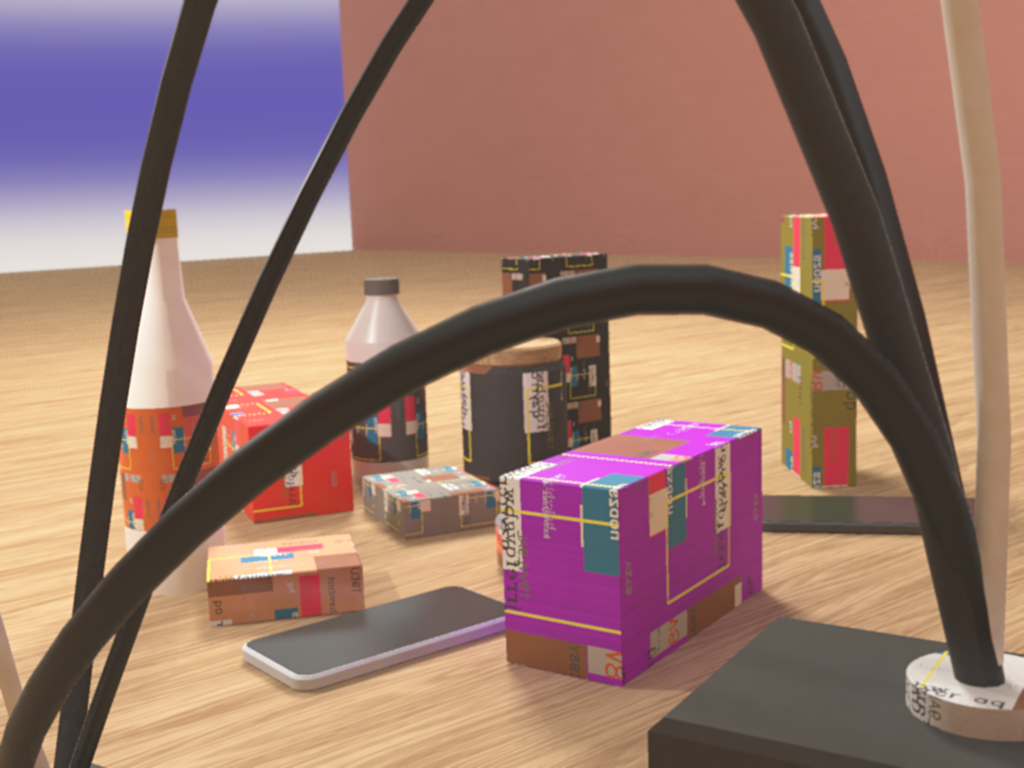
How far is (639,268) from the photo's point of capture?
0.561ft

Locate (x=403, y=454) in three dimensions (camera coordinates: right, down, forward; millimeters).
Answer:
(-91, 59, 1034)

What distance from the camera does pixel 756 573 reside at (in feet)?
2.327

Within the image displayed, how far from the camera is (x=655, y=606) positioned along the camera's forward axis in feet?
1.989

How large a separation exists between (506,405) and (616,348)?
89.4 cm

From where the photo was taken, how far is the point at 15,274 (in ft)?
15.699

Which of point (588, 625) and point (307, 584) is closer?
point (588, 625)

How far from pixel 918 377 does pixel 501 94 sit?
196.31 inches

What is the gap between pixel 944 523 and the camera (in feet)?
0.619

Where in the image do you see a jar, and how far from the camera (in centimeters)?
(514, 409), 97.9 centimeters

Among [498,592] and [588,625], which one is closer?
[588,625]

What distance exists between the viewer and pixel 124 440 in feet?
2.428

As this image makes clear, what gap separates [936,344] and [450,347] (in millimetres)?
1717

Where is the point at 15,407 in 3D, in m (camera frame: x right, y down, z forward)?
(-0.601, 0.028, 1.494)

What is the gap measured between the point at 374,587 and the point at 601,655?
20.5 centimetres

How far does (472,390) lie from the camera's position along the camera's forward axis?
0.991 m

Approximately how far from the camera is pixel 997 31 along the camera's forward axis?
11.159 feet

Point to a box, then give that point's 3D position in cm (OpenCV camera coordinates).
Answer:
(284, 580), at (-12.8, 11.0, 69.3)
